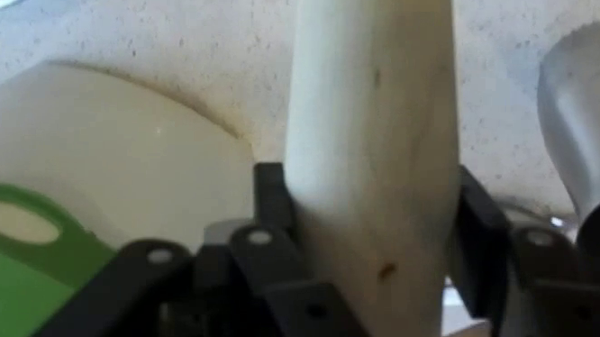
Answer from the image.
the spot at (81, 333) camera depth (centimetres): 9.6
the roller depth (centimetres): 15.2
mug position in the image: Mug not visible
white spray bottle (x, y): Not in frame
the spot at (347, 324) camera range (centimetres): 9.6
